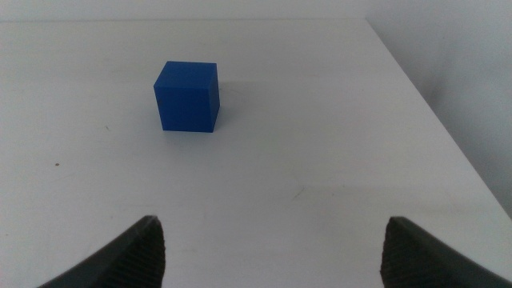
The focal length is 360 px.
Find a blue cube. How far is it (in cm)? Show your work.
Position in the image: (186, 96)
Edge pixels: (185, 130), (188, 62)
Span in the image = √((188 - 185)² + (130 - 62)²) = 68 px
Actual span ≈ 6.9 cm
Depth = focal length · actual span / span in the image = 360 · 6.9 / 68 = 36.5 cm
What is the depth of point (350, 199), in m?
0.296
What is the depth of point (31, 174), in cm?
32.1
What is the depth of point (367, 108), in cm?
40.0
